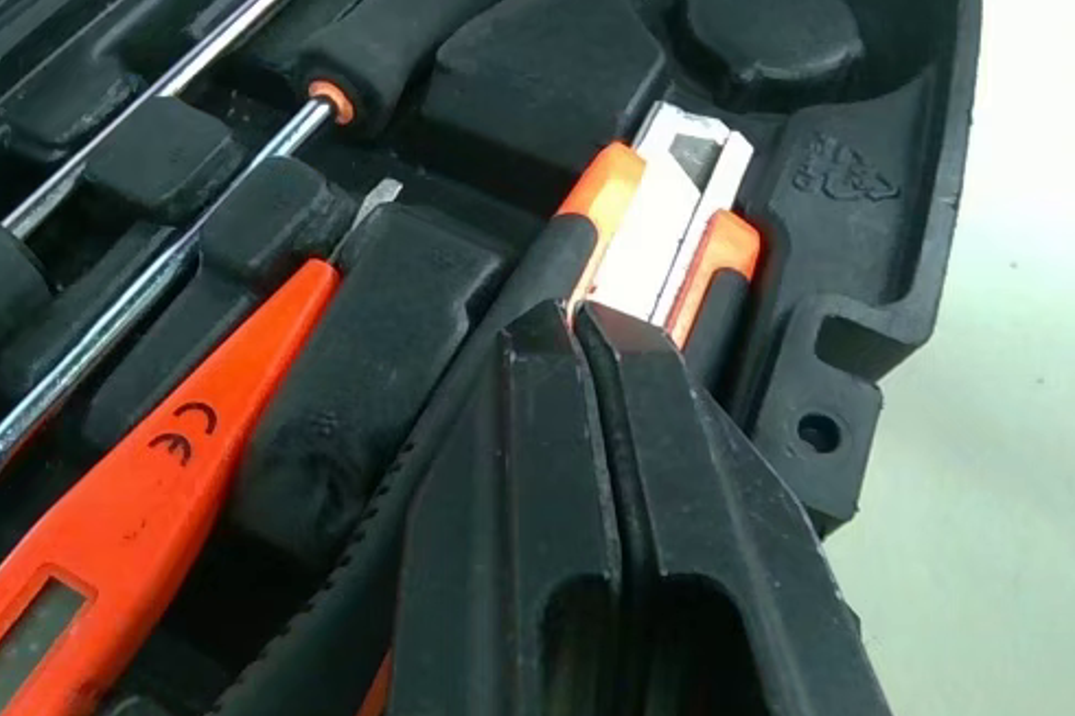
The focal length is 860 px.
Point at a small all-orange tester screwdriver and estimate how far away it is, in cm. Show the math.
Location: (130, 526)
Edge pixels: (41, 517), (161, 616)
Size in pixels = √((161 - 41)² + (616 - 517)²) = 156 px
True size ≈ 1.8 cm
Depth = focal length · true size / size in pixels = 860 · 1.8 / 156 = 9.9 cm
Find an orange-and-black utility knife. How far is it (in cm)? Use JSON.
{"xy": [677, 231], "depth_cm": 12.2}
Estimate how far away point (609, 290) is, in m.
0.11
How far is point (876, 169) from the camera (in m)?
0.13
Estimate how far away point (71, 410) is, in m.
0.11
